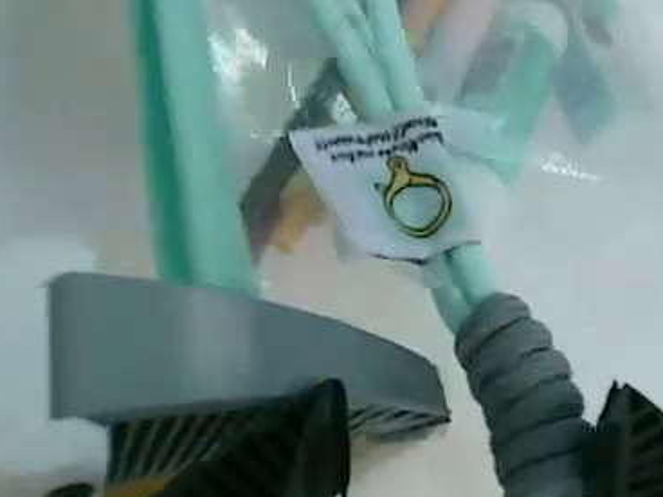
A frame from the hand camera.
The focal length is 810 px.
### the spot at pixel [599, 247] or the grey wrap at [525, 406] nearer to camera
grey wrap at [525, 406]

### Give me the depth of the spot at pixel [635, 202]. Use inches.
10.1

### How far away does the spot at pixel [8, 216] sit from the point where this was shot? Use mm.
278

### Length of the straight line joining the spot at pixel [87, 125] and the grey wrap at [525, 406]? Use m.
0.191

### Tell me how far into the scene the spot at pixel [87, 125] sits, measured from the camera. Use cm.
27.7

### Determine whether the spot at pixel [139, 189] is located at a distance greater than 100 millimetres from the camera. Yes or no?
yes

